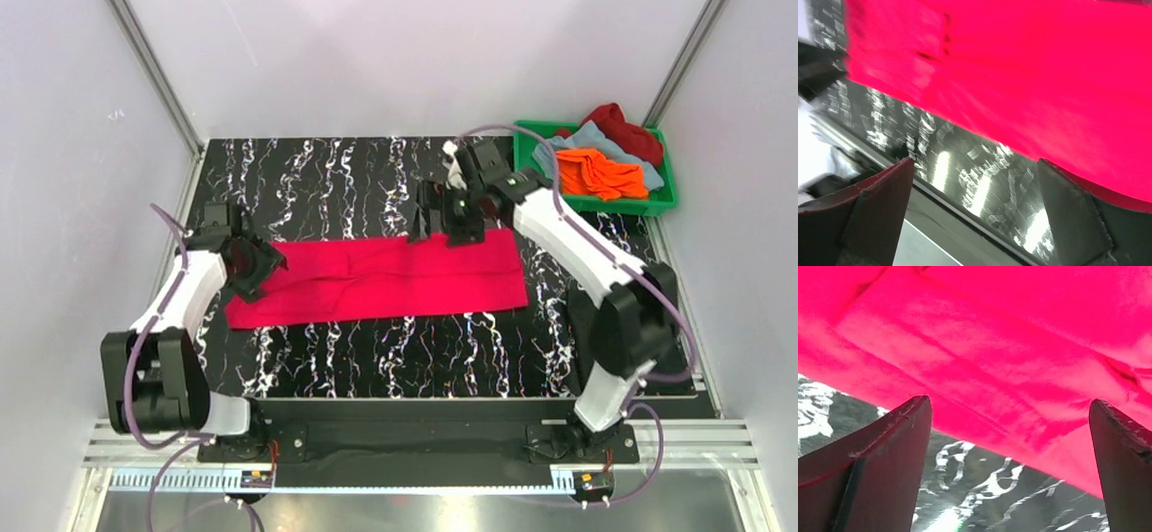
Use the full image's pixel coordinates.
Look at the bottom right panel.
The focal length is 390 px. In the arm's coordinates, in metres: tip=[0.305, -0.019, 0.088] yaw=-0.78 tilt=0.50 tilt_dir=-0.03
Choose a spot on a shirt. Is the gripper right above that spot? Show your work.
Shirt: at (1025, 285)
Where the gripper would land: (962, 334)
Gap right in the picture ≈ 0.030 m
Gap up in the picture ≈ 0.027 m
Picture right, in the arm's axes = (cos(yaw), sin(yaw)) = (cos(-0.78), sin(-0.78)) = (0.711, -0.703)
Picture up, in the arm's axes = (-sin(yaw), cos(yaw)) = (0.703, 0.711)
Move = gap right × picture right + gap up × picture up = 0.030 × (0.711, -0.703) + 0.027 × (0.703, 0.711) = (0.040, -0.002) m
New position = tip + move = (0.305, -0.019) + (0.040, -0.002) = (0.345, -0.021) m
Distance to move = √(0.040² + (-0.002)²) = 0.040 m
Lined up (within 0.02 m)? 0.040 ≥ 0.02, so no
